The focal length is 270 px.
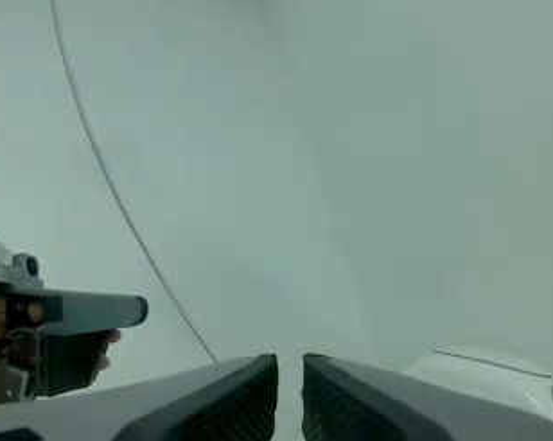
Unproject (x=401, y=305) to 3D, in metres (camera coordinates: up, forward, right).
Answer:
(-0.319, 0.918, 0.458)

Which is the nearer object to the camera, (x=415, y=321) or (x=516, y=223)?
(x=516, y=223)

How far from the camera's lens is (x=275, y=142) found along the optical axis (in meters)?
1.037

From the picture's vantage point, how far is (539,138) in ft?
1.330

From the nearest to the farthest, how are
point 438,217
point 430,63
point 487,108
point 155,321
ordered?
point 487,108 < point 430,63 < point 438,217 < point 155,321

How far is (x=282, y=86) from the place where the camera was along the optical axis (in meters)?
1.076

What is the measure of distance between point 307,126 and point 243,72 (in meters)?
0.346

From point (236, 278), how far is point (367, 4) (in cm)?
98.0

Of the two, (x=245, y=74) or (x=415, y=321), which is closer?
(x=415, y=321)

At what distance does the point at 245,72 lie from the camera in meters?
1.010

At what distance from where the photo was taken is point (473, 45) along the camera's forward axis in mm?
456

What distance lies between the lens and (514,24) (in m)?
0.358

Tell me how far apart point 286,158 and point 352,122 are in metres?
0.297

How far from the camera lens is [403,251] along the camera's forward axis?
0.847 m

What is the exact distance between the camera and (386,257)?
0.917m

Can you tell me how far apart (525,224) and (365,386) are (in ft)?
2.241

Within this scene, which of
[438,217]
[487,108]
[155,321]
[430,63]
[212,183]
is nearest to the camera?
[487,108]

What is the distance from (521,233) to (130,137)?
115.1cm

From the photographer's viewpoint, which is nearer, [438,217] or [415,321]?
[438,217]

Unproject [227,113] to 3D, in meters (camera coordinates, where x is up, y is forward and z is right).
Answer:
(0.399, 0.965, -0.188)

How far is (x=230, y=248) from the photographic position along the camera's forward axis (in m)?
0.926

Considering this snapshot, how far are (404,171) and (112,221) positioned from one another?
911mm

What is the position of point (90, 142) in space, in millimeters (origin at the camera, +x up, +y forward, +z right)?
(248, 769, -605)
